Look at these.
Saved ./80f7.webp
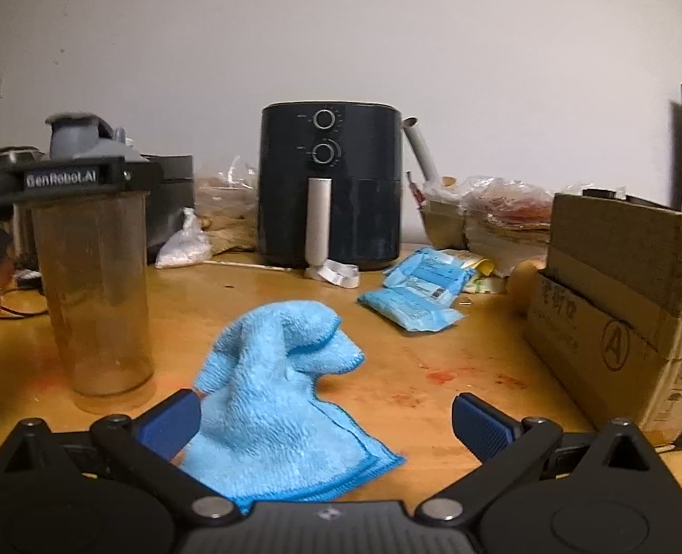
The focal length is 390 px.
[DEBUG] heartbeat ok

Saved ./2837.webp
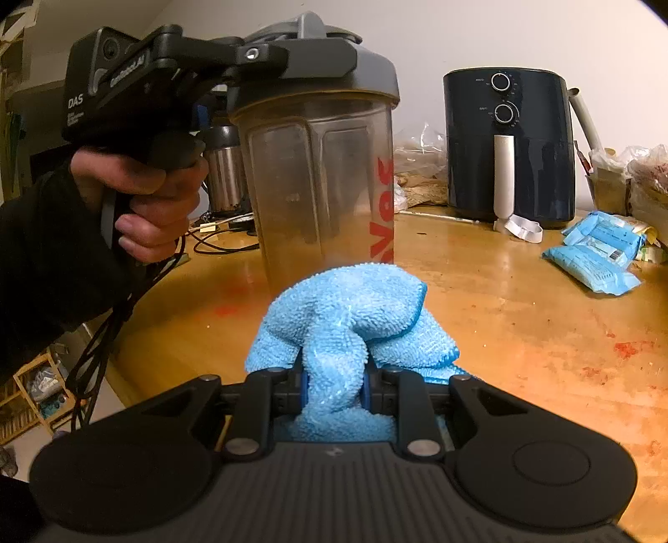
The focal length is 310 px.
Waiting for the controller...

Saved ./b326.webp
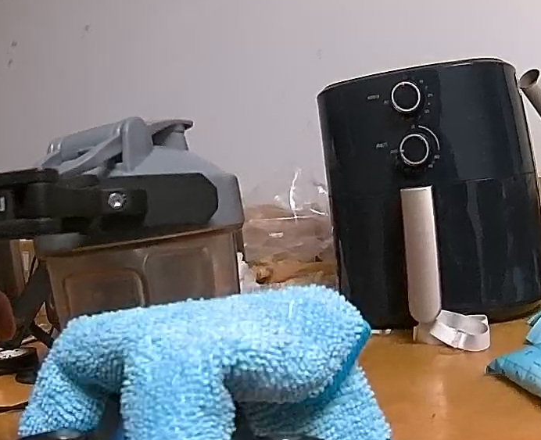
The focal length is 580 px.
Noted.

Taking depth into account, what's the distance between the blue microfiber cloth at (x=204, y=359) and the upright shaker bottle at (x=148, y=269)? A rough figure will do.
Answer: Around 13 cm, point to point.
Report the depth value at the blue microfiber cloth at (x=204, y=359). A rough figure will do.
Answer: 10 cm, roughly.
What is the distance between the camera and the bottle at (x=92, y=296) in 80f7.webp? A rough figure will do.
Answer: It's 22 cm away.
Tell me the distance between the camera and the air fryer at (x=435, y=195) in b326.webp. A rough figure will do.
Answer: I'd estimate 61 cm.
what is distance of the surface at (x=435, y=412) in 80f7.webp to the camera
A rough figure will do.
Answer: It's about 27 cm away.
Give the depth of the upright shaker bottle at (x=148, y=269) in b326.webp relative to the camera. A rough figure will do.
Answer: That's 23 cm.
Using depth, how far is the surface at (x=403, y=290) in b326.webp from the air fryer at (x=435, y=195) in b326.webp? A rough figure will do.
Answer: Around 11 cm.
